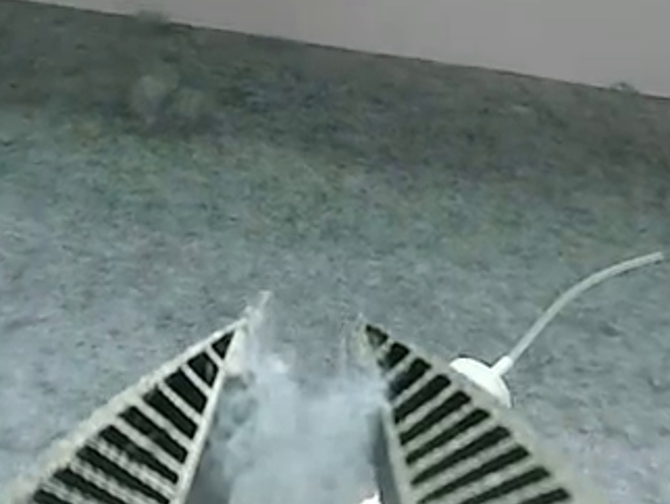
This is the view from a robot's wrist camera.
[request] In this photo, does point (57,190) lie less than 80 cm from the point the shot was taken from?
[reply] yep
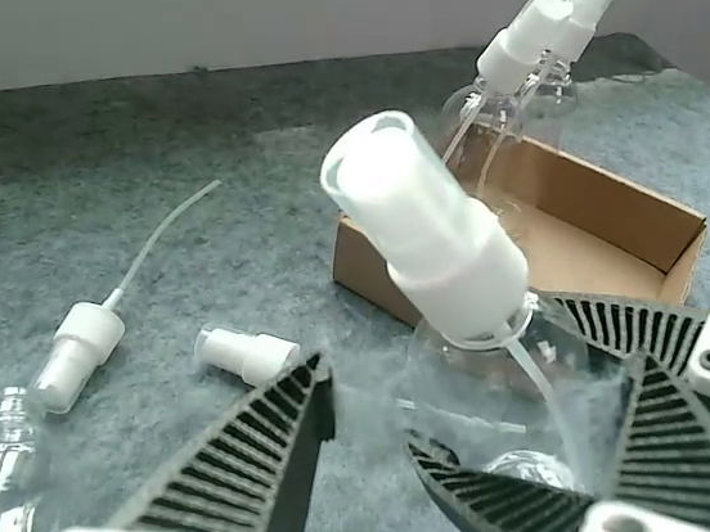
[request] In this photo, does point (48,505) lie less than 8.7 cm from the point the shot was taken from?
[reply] nope
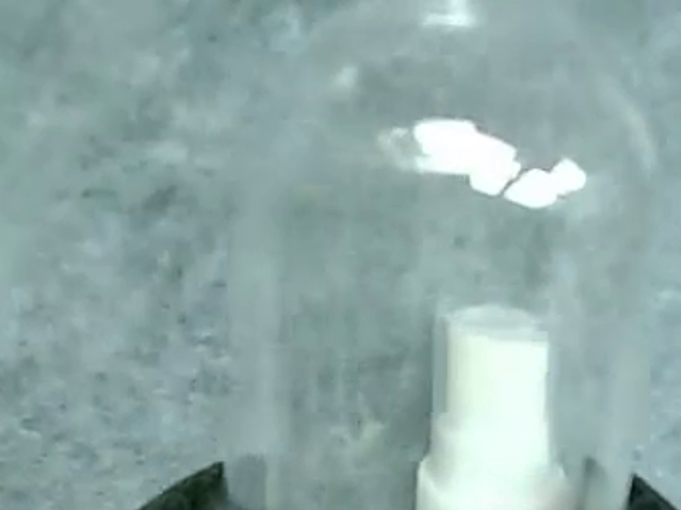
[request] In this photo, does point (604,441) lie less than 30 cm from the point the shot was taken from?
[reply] yep
